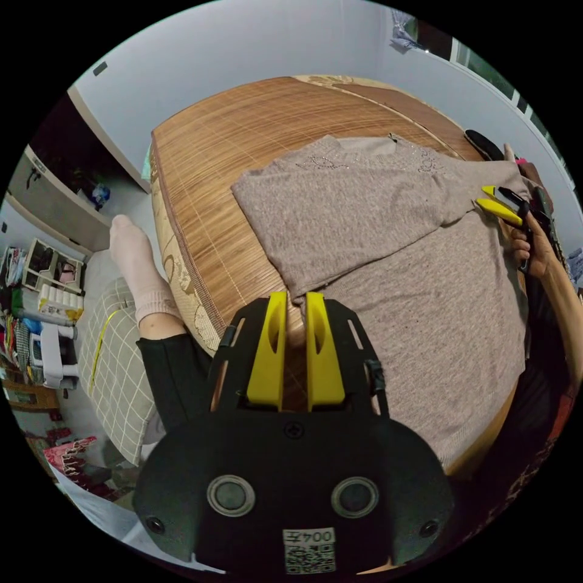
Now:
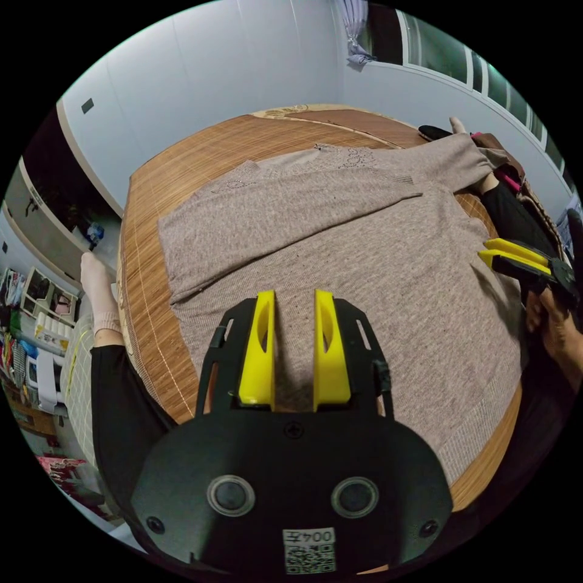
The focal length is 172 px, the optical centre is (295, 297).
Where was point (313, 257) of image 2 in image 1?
[418, 267]
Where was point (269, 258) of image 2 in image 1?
[387, 261]
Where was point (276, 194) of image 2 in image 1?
[372, 187]
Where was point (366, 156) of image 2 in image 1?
[435, 160]
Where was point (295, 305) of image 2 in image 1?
[409, 309]
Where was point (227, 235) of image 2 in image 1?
[337, 228]
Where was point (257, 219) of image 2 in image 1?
[365, 214]
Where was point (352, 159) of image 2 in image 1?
[426, 161]
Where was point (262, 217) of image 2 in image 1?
[367, 212]
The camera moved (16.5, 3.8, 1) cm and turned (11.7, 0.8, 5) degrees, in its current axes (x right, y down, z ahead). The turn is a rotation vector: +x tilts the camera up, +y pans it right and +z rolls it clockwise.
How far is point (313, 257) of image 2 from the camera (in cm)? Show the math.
In image 1: (418, 267)
Lens distortion: too large to triangulate
Depth by eye: about 22.9 cm
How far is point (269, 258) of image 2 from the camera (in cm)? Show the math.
In image 1: (387, 261)
Lens distortion: too large to triangulate
Depth by eye: about 23.0 cm
